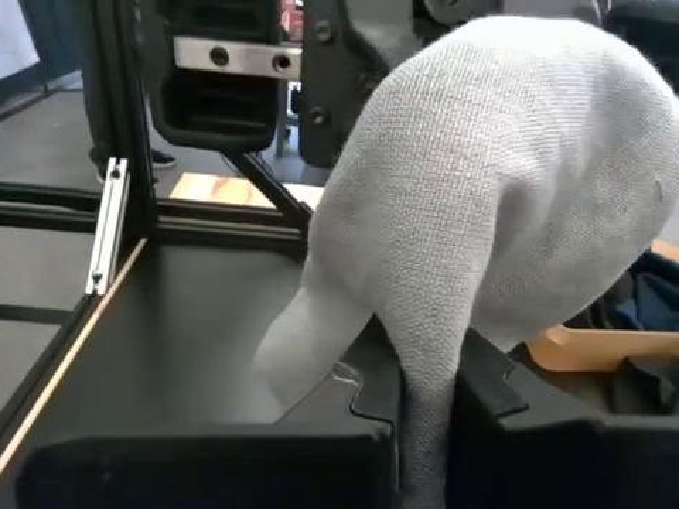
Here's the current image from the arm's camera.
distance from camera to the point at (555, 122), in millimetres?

86 millimetres.

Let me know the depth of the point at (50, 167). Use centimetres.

252.5 centimetres.

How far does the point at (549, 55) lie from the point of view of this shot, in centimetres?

8.6 centimetres.

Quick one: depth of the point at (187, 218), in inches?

24.7 inches.

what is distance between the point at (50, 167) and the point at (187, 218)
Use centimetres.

234.6 centimetres.

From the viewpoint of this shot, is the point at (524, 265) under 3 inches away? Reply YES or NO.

NO.

